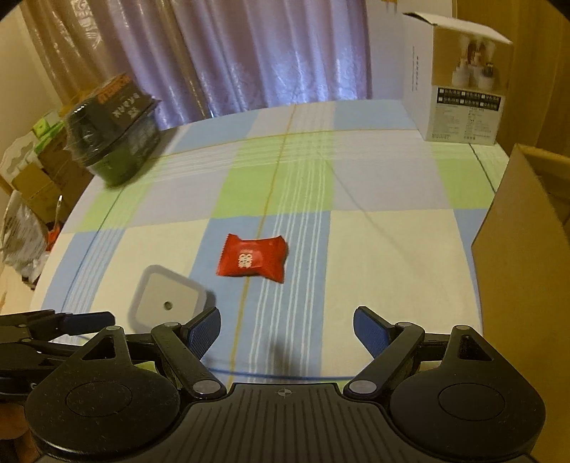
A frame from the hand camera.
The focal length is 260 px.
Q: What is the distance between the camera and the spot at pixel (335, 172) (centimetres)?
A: Approx. 32.8 cm.
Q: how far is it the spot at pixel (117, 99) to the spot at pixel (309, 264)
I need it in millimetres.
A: Approx. 423 mm.
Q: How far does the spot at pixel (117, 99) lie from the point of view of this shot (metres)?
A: Approx. 0.346 m.
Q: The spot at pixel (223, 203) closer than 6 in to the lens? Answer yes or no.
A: No.
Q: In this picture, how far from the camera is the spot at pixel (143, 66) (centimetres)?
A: Approx. 99.4 cm.
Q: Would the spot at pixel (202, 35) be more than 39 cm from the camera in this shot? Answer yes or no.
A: Yes.
